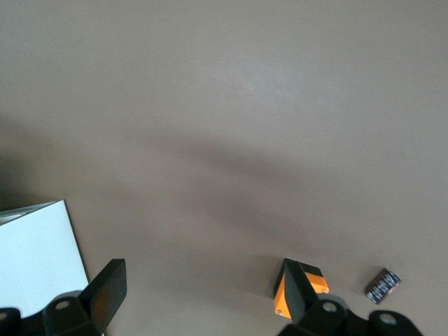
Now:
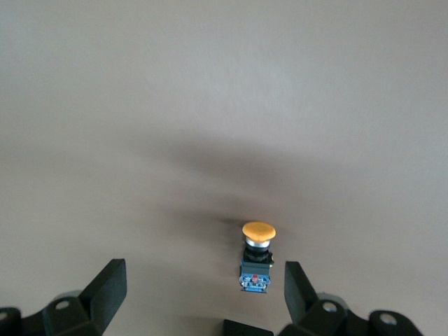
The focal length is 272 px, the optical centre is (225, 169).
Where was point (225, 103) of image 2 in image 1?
[297, 106]
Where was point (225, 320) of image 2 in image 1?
[285, 259]
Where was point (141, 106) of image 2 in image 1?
[240, 107]
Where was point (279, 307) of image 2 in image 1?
[326, 249]
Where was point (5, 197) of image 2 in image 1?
[140, 168]
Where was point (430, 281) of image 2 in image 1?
[434, 232]
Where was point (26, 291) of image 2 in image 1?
[147, 234]
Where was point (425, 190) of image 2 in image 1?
[432, 168]
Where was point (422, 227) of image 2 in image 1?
[429, 194]
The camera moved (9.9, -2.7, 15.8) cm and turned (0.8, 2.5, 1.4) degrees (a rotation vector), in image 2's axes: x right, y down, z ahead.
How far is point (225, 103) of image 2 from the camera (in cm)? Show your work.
Match in image 1: (297, 106)
Lens distortion: small
Without the rotation = (297, 106) rotated by (-0.8, -2.5, -1.4) degrees = (283, 109)
Shift in x = 283 − 225 = 58 px
Pixels from centre = 283 − 225 = 58 px
Depth = (focal length × move right − pixels from centre × move ahead) / shift = (272 × 9.9 − 58 × 15.8) / 58 = (2692.8 − 916.4) / 58 = 1776.4 / 58 = 30.6 cm
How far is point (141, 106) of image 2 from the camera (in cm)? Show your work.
Match in image 1: (240, 107)
Lens distortion: small
Without the rotation = (240, 107) rotated by (-0.8, -2.5, -1.4) degrees = (227, 111)
Shift in x = 227 − 141 = 86 px
Pixels from centre = 227 − 225 = 2 px
Depth = (focal length × move right − pixels from centre × move ahead) / shift = (272 × 9.9 − 2 × 15.8) / 86 = (2692.8 − 31.6) / 86 = 2661.2 / 86 = 30.9 cm
